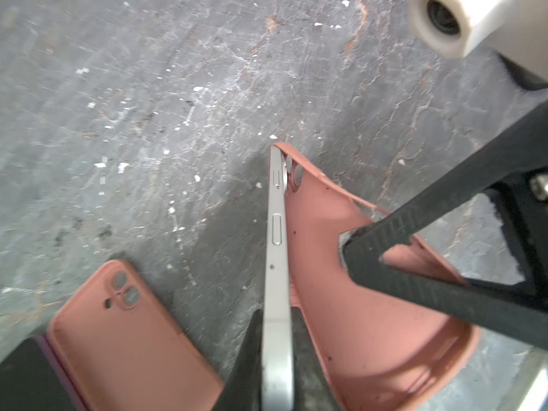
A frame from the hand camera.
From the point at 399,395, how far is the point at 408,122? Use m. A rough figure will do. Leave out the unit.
0.22
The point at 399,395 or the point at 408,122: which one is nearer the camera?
point at 399,395
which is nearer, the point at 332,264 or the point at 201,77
point at 332,264
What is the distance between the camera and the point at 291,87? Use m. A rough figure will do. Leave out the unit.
0.25
